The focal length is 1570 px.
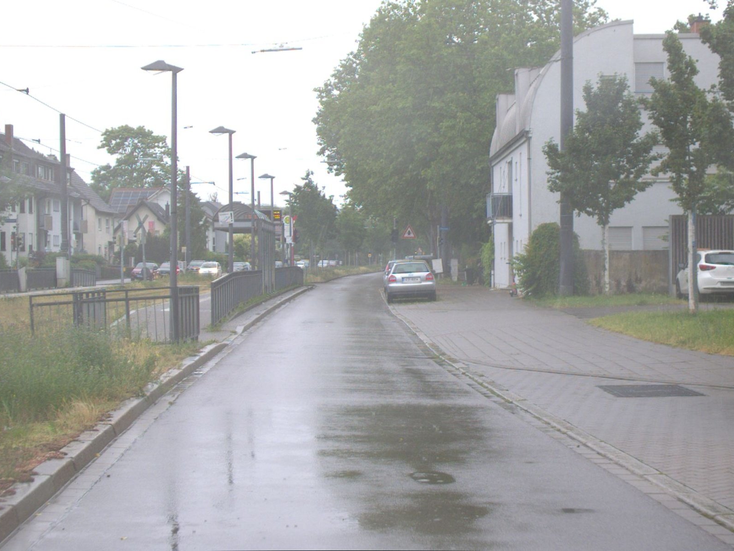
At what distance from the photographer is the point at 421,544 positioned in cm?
827

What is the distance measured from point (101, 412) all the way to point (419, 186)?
214 ft

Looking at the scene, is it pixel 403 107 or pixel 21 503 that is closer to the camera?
pixel 21 503

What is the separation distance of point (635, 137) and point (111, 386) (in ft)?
107

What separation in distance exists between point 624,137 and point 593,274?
19.9ft

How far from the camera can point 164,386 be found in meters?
16.6

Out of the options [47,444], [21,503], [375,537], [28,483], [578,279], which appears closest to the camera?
[375,537]

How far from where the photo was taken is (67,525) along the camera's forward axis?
893 cm

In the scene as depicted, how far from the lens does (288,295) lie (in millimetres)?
54543

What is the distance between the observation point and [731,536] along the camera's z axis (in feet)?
28.2

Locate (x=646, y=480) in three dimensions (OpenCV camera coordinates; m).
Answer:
(1.91, 1.39, 10.80)

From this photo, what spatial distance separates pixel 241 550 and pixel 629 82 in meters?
39.3

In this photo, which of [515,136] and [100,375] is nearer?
[100,375]

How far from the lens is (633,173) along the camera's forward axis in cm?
4581

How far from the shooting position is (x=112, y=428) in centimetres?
1265

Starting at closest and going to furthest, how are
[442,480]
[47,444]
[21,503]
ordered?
[21,503]
[442,480]
[47,444]

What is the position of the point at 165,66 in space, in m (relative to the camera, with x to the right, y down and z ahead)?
(-3.28, -3.38, 25.52)

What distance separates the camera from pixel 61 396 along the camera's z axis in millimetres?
13264

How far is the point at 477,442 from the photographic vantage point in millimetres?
12724

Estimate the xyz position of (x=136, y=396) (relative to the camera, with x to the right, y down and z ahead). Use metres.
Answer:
(-2.24, 1.17, 15.17)

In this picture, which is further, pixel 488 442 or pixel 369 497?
pixel 488 442

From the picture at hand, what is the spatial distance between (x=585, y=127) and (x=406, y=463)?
115 feet

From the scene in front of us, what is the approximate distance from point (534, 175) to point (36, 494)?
4942 cm
